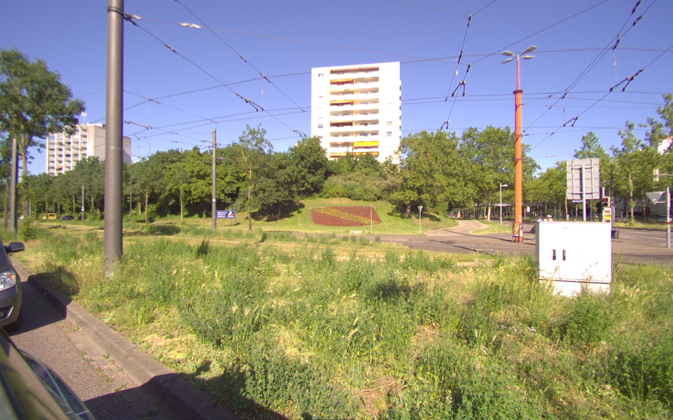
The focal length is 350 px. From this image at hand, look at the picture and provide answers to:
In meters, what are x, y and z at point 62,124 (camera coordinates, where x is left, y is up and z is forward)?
(11.72, 3.60, 15.26)

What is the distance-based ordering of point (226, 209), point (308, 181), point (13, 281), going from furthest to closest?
point (226, 209), point (308, 181), point (13, 281)

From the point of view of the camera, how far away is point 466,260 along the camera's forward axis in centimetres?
1190

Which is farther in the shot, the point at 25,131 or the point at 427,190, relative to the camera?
the point at 427,190

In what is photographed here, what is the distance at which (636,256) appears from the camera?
29.3 ft

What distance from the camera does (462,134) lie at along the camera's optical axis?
7607 centimetres

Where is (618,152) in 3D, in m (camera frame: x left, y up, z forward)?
(-37.41, 7.15, 45.51)

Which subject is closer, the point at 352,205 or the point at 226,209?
the point at 352,205

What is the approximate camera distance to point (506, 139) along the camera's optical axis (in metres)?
69.2

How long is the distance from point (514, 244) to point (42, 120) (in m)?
26.0

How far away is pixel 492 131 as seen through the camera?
70.1 meters

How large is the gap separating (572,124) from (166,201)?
59938 mm

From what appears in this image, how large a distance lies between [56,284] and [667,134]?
5052 centimetres

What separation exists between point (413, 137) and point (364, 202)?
38.5ft

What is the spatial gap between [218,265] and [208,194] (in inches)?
1821

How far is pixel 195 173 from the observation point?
5174 cm

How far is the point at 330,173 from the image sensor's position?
191 ft

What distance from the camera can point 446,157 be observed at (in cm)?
7275

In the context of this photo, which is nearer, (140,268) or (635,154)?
(140,268)

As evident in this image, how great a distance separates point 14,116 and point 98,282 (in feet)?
52.1

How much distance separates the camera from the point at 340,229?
40.6 meters

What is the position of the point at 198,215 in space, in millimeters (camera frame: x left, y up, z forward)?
(22569, -1055, 59529)

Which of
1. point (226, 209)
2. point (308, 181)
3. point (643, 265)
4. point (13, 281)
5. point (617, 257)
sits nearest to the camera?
point (13, 281)
